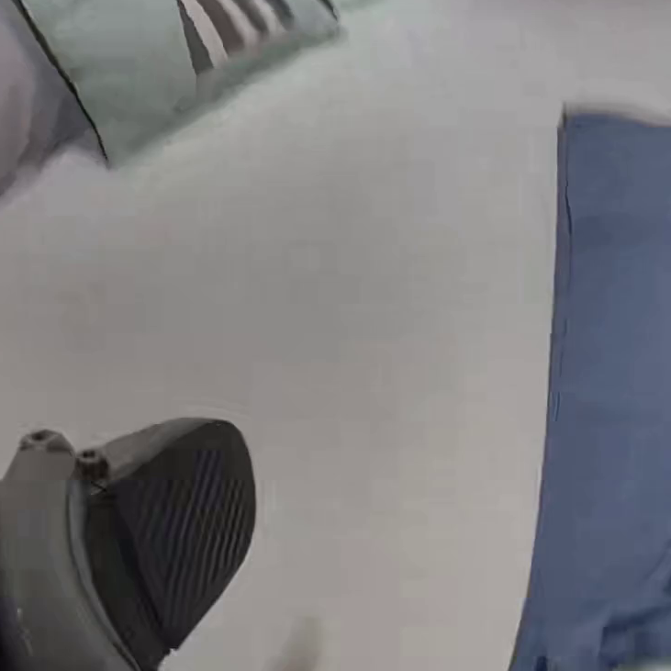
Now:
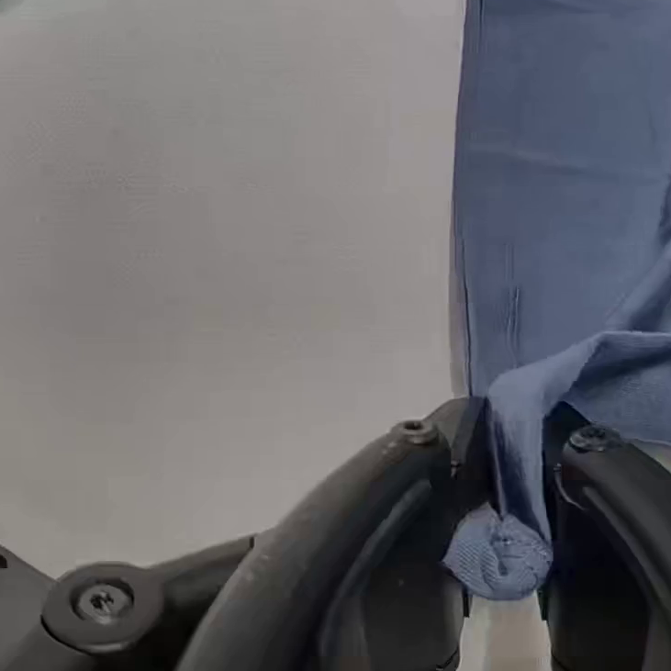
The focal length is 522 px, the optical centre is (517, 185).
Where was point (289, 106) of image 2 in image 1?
[403, 334]
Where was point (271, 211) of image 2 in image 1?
[393, 437]
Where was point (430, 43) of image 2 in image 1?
[524, 271]
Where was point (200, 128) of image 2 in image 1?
[325, 347]
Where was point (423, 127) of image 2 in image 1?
[520, 363]
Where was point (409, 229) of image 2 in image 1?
[509, 462]
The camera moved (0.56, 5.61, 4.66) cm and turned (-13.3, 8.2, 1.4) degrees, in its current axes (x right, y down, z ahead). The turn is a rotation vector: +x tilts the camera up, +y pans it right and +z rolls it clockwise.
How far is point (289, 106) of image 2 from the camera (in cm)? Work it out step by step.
Match in image 1: (403, 334)
Lens distortion: too large to triangulate
Depth ~ 22.7 cm
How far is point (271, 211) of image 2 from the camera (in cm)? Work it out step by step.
Match in image 1: (393, 437)
Lens distortion: too large to triangulate
Depth ~ 18.4 cm
